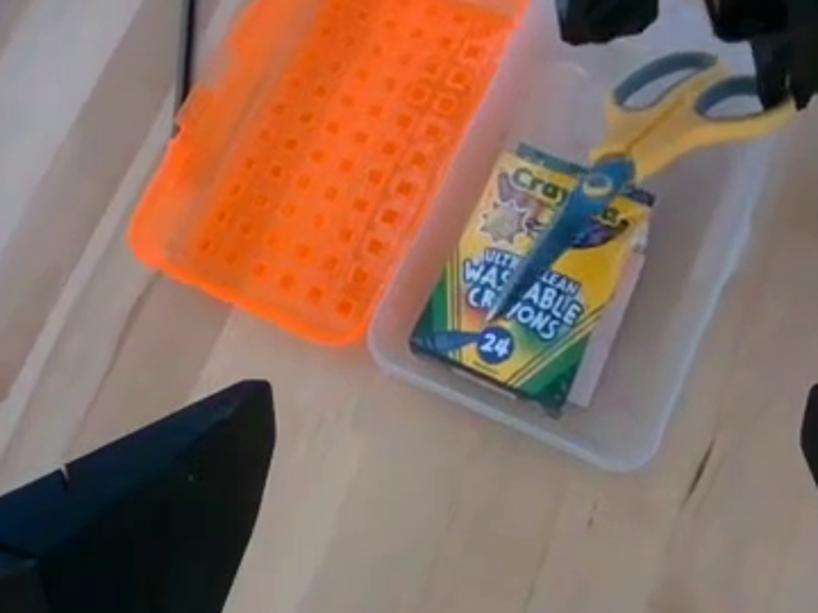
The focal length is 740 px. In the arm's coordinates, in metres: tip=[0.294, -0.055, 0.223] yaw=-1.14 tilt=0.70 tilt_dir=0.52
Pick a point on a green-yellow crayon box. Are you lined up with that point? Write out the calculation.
Green-yellow crayon box: at (530, 282)
Going straight down, the gripper lands at: (533, 518)
Gap right in the image: about 0.002 m
Gap up in the image: about 0.095 m
Image right, in the arm's axes = (cos(yaw), sin(yaw)) = (cos(-1.14), sin(-1.14)) = (0.418, -0.909)
Image up, in the arm's axes = (-sin(yaw), cos(yaw)) = (0.909, 0.418)
Move = gap right * image right + gap up * image up = 0.002 * (0.418, -0.909) + 0.095 * (0.909, 0.418) = (0.087, 0.038) m
Goal = tip + move = (0.294, -0.055) + (0.087, 0.038) = (0.381, -0.017) m
Distance to move = sqrt(0.087^2 + 0.038^2) = 0.095 m
Lined up (within 0.02 m)? 0.095 >= 0.02, so no
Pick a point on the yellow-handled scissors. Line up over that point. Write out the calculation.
Yellow-handled scissors: at (678, 107)
Going straight down, the gripper lands at: (533, 518)
Gap right in the image: about 0.070 m
Gap up in the image: about 0.171 m
Image right, in the arm's axes = (cos(yaw), sin(yaw)) = (cos(-1.14), sin(-1.14)) = (0.418, -0.909)
Image up, in the arm's axes = (-sin(yaw), cos(yaw)) = (0.909, 0.418)
Move = gap right * image right + gap up * image up = 0.070 * (0.418, -0.909) + 0.171 * (0.909, 0.418) = (0.185, 0.008) m
Goal = tip + move = (0.294, -0.055) + (0.185, 0.008) = (0.479, -0.047) m
Distance to move = sqrt(0.185^2 + 0.008^2) = 0.185 m
Lined up before the move (within 0.02 m)? 0.185 >= 0.02, so no
